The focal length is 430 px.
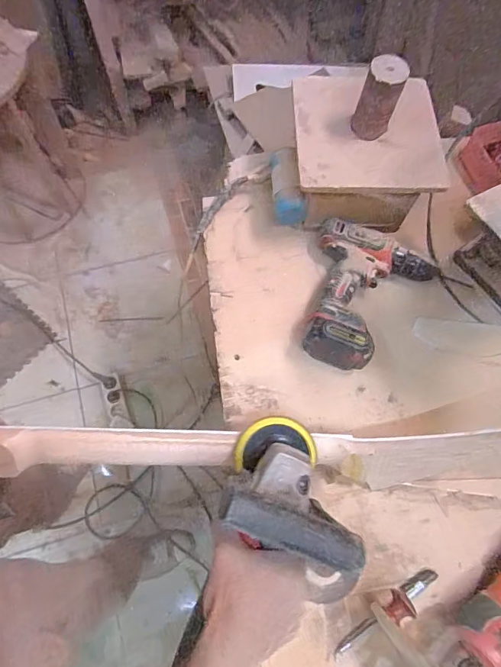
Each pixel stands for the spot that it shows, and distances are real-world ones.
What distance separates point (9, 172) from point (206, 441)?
4.668 ft

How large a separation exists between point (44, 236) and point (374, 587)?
56.42 inches

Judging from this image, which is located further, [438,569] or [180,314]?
[180,314]

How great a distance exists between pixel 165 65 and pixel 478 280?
1.20m

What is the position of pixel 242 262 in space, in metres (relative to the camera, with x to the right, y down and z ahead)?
(-0.012, -0.110, 0.657)

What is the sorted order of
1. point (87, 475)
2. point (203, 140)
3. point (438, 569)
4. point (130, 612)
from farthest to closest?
point (203, 140) > point (87, 475) > point (130, 612) > point (438, 569)

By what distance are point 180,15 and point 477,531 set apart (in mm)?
1635

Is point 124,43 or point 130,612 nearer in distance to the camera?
point 130,612

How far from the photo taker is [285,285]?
649 millimetres

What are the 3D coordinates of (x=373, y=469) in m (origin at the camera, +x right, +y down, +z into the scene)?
(0.147, 0.163, 0.510)

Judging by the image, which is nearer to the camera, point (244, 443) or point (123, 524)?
point (244, 443)

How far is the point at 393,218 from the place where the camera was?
2.138 feet

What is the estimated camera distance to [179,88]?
1534 mm

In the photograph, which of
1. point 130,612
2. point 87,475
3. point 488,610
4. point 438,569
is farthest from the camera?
point 87,475

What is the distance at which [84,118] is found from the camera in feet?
5.35

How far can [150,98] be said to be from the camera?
156.8 centimetres

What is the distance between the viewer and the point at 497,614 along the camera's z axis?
442mm

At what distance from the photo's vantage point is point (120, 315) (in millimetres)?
1381

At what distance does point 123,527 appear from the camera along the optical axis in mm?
1146

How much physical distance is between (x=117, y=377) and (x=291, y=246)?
0.82 meters

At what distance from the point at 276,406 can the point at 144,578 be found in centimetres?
78.2

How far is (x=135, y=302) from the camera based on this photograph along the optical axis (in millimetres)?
1397

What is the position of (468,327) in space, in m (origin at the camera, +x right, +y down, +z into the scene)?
(0.321, -0.010, 0.630)
